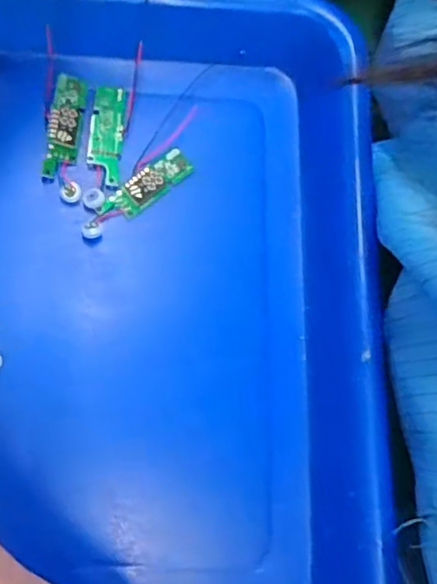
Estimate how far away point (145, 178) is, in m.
0.234
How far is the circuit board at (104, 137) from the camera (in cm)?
23.9
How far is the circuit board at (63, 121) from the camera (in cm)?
23.7
